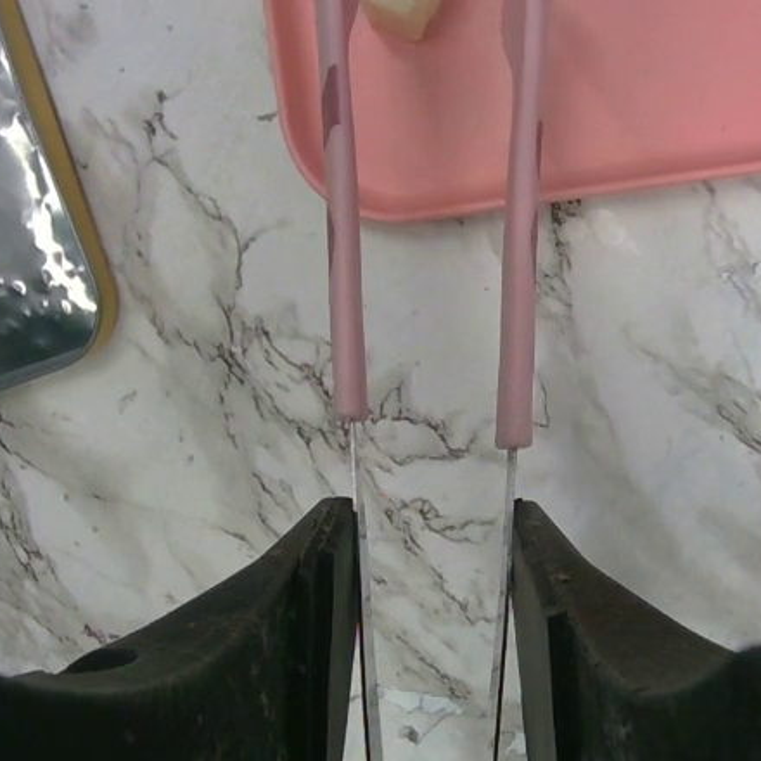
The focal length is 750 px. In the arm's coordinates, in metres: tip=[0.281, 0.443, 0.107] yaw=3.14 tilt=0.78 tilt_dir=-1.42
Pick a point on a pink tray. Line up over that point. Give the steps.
Pink tray: at (703, 87)
Where the gripper would land: (488, 450)
Error right in the image ≈ 0.062 m
Error up in the image ≈ 0.103 m
Image right, in the arm's axes = (cos(yaw), sin(yaw)) = (cos(3.14), sin(3.14)) = (-1.000, 0.002)
Image up, in the arm's axes = (-sin(yaw), cos(yaw)) = (-0.002, -1.000)
Move = error right × image right + error up × image up = 0.062 × (-1.000, 0.002) + 0.103 × (-0.002, -1.000) = (-0.062, -0.103) m
New position = tip + move = (0.281, 0.443) + (-0.062, -0.103) = (0.219, 0.340) m
Distance to move = √((-0.062)² + (-0.103)²) = 0.120 m
Lined up to begin with (within 0.02 m)? 0.120 ≥ 0.02, so no
